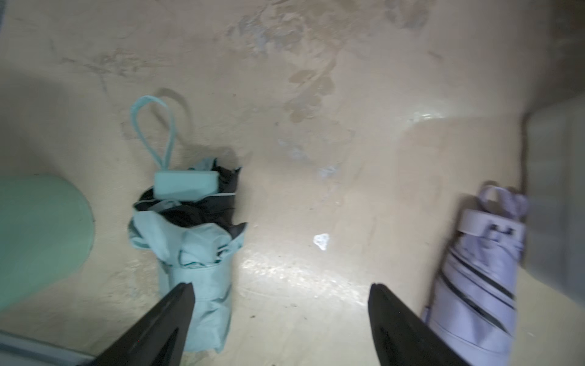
How should I move — left/right, up/down — so the gripper aims at the handle at [145, 99] (metres)? Leave out the unit. Count right and down as positive. Answer: (-0.138, -0.061)
How far forward of the tool tip is the handle at [145, 99], along the tool axis (metres)? Leave out the unit. Answer: 0.153
